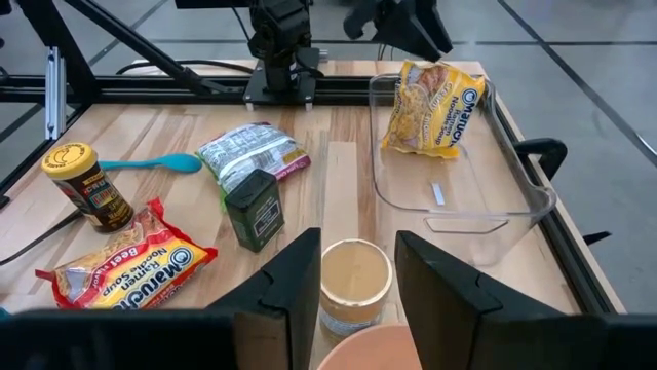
[request] For a two-finger grasp, how wide is the yellow noodle pack at column 431, row 95 in millimeters?
[reply] A grasp on the yellow noodle pack at column 431, row 95 requires a jaw opening of about 104 mm.
[request] Report the depth value at the small round jar at column 354, row 278. (in millimeters)
[reply] Relative to the camera, the small round jar at column 354, row 278 sits at a depth of 252 mm.
